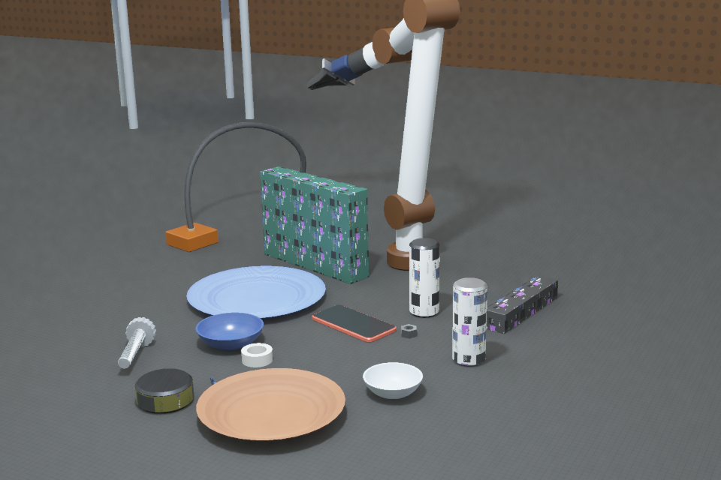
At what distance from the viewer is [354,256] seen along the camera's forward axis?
1.921m

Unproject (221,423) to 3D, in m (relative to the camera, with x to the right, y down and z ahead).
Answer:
(-0.196, 0.259, 1.419)

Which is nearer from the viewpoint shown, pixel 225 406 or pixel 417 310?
pixel 225 406

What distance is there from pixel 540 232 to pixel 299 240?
552mm

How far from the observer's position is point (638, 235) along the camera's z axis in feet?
7.102

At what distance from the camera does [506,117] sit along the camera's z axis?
10.792 feet

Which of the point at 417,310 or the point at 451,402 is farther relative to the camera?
the point at 417,310

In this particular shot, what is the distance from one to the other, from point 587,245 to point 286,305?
0.684 m

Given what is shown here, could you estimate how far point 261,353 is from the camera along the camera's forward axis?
1.608 meters

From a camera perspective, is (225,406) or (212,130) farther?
(212,130)

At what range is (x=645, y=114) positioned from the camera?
3.292m

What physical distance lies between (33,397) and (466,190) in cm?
129.5

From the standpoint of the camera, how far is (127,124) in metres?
3.301

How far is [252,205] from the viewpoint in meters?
2.428

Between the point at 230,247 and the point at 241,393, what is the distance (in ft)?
2.231

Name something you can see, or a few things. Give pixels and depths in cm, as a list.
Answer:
- bowl [393, 379]: 153.9 cm
- phone [354, 323]: 173.8 cm

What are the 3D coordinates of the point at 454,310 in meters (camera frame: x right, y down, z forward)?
(0.148, 0.110, 1.573)

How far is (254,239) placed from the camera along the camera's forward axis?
86.19 inches
